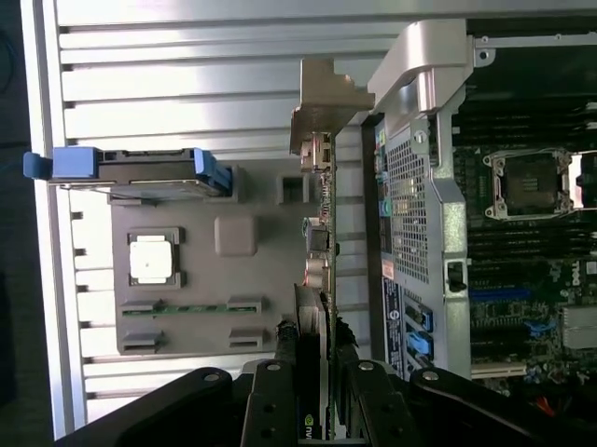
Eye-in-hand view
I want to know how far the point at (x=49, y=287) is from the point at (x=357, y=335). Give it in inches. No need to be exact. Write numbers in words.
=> Fourteen inches
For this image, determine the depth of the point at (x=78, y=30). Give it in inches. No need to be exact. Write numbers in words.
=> Sixteen inches
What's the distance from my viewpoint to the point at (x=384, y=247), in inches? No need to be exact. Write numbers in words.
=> Fifteen inches
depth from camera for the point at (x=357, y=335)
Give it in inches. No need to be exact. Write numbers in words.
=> Sixteen inches
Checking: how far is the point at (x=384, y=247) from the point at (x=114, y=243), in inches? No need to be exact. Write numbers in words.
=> Eleven inches
